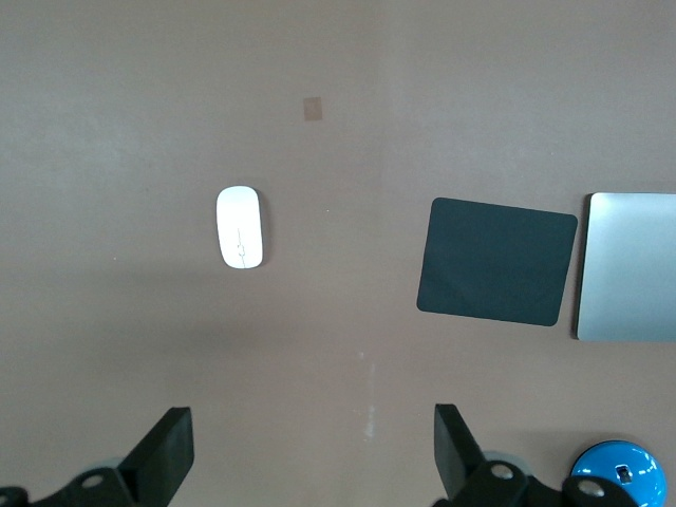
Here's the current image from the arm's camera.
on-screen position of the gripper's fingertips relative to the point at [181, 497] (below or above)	above
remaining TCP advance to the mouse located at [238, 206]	40.0 centimeters
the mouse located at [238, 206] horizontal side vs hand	left
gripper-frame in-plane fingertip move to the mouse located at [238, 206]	13.0 centimeters left, 9.7 centimeters up
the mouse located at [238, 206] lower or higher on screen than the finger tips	higher
